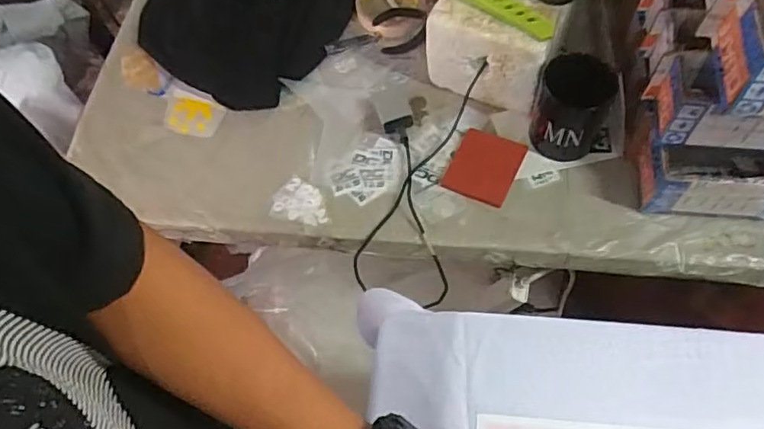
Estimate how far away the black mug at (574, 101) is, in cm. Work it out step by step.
Opposite edges: (572, 52), (572, 162)
Real span ≈ 12.4 cm
Span in pixels = 162 − 52 = 110 px
Focal length ≈ 580 px
Depth = focal length × real span / span in pixels = 580 × 12.4 / 110 = 65.4 cm
